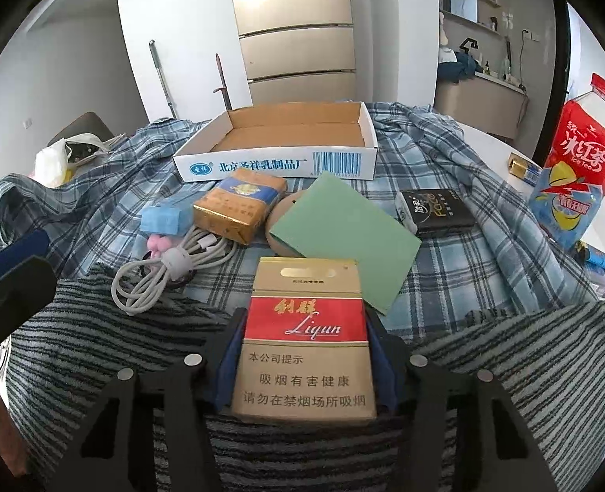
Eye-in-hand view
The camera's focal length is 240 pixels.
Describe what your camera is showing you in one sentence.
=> A gold and red pack is between my gripper's jaws, above striped and plaid cloth strewn with small packs, a coiled white cable, a green square and an open shallow box.
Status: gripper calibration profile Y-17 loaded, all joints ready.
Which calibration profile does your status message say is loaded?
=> The loaded calibration profile is Y-17.
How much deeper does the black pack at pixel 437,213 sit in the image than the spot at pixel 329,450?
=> 98mm
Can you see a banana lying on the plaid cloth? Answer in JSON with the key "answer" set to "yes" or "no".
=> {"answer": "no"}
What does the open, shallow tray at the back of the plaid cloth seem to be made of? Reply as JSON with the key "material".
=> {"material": "cardboard"}
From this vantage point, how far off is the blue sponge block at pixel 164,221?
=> 169mm
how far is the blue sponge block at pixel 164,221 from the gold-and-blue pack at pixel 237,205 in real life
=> 61mm
